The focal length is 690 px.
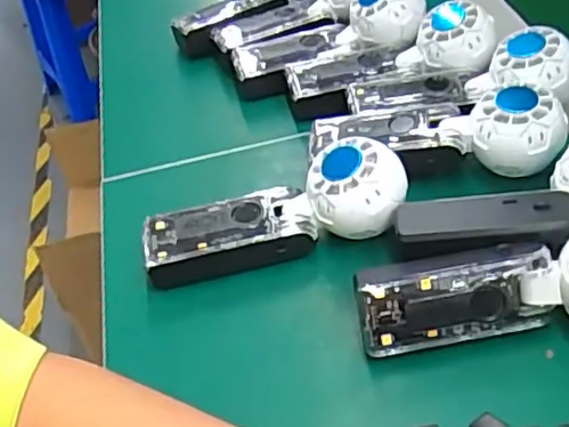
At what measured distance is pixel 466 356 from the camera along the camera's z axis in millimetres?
390

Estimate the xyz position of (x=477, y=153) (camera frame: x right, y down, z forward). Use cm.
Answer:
(13.1, -4.1, 45.9)

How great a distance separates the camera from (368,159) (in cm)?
41.9

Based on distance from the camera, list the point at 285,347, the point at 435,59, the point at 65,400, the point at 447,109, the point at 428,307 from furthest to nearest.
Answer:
the point at 435,59 > the point at 447,109 > the point at 285,347 > the point at 428,307 > the point at 65,400

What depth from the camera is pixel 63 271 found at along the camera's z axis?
3.452 ft

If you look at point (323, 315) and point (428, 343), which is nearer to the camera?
point (428, 343)

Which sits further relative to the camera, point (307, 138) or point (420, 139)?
point (307, 138)

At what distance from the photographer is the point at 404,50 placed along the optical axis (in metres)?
0.55

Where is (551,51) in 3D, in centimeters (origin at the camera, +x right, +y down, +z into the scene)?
(18.7, -11.3, 46.8)

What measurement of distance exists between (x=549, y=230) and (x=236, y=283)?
194mm

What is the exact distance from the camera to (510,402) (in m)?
0.36

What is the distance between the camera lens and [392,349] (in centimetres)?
37.9

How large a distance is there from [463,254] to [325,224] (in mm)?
89

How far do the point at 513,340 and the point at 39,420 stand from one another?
251mm

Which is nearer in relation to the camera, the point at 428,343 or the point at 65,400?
the point at 65,400

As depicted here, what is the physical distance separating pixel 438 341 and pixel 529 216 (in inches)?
3.51

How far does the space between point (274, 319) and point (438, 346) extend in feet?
0.34

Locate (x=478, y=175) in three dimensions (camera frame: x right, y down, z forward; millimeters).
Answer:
(136, -27, 473)

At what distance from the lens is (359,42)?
562 millimetres

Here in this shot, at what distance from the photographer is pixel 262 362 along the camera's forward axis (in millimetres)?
408

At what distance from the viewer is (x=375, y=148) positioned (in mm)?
422

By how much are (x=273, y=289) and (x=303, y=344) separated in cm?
4.7

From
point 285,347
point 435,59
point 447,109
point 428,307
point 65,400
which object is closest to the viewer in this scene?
point 65,400
